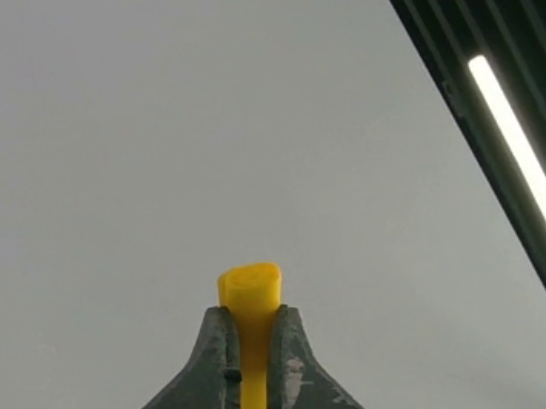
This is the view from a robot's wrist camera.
Question: Camera-to-point at (406, 116) range, in cm? Roughly is fine.
Answer: roughly 85cm

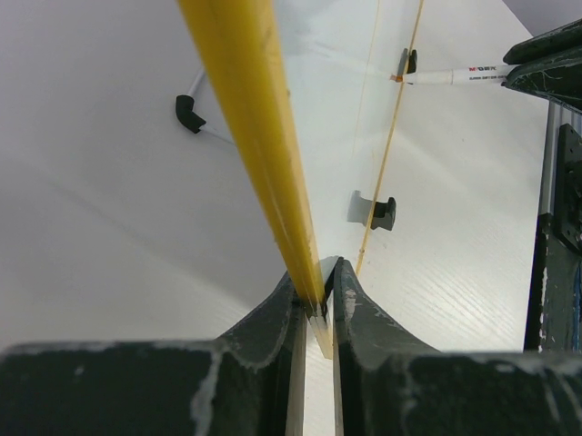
Question: Camera-to-point at (196, 150) range, in cm? Roughly is fine.
Answer: roughly 26cm

